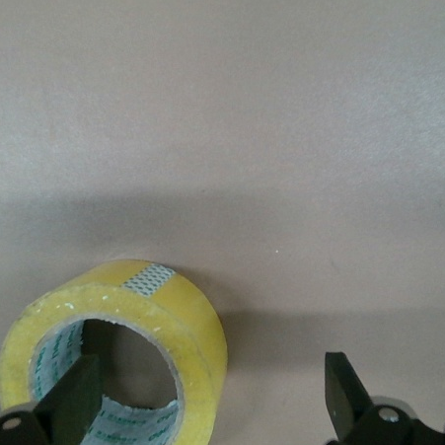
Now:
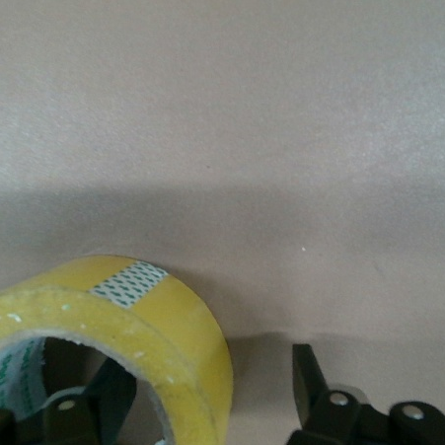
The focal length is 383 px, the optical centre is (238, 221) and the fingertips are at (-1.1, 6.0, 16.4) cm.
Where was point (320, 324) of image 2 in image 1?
[291, 307]
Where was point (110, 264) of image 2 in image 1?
[132, 266]
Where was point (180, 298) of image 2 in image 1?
[185, 290]
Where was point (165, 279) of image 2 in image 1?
[173, 277]
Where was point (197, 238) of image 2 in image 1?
[197, 244]
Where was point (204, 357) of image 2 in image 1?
[203, 330]
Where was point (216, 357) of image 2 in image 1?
[212, 330]
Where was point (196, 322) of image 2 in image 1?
[198, 306]
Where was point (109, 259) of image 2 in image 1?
[131, 263]
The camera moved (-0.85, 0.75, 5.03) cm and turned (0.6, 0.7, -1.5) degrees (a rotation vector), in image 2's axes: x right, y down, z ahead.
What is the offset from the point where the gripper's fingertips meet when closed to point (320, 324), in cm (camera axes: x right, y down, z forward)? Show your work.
Match in image 1: (291, 307)
Lens distortion: small
With the camera's turn undone = (291, 307) rotated by (-0.6, -0.7, 1.5) degrees = (284, 312)
Parallax in x = 284 - 320 = -36 px
Pixels from centre = 284 - 238 = 46 px
Depth = (focal length * move right - pixels from centre * move ahead) / parallax = (383 * (-0.85) - 46 * 5.03) / (-36) = (-325.55 - 231.38) / (-36) = -556.93 / (-36) = 15.5 cm
Right of the camera = (x - centre x) * depth / focal length = (320 - 238) * 15.5 / 383 = 3.3 cm
Down from the camera = (y - centre y) * depth / focal length = (324 - 221) * 15.5 / 383 = 4.2 cm
From the fingertips = (right, down, depth) - fingertips = (3.3, 4.2, 15.5) - (-1.1, 6.0, 16.4) = (4.4, -1.8, -0.9) cm
Would the fingertips close on that exact spot? no
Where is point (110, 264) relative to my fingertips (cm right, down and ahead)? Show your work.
Match in image 1: (132, 266)
Lens distortion: small
With the camera's turn undone = (132, 266) rotated by (-0.6, -0.7, 1.5) degrees = (126, 267)
Parallax in x = 126 - 110 = 16 px
Pixels from centre = 126 - 238 = -112 px
Depth = (focal length * move right - pixels from centre * move ahead) / parallax = (383 * (-0.85) - (-112) * 5.03) / 16 = (-325.55 - (-563.36)) / 16 = 237.81 / 16 = 14.9 cm
Right of the camera = (x - centre x) * depth / focal length = (110 - 238) * 14.9 / 383 = -5.0 cm
Down from the camera = (y - centre y) * depth / focal length = (264 - 221) * 14.9 / 383 = 1.7 cm
From the fingertips = (right, down, depth) - fingertips = (-5.0, 1.7, 14.9) - (-1.1, 6.0, 16.4) = (-3.9, -4.3, -1.5) cm
Would the fingertips close on that exact spot? no
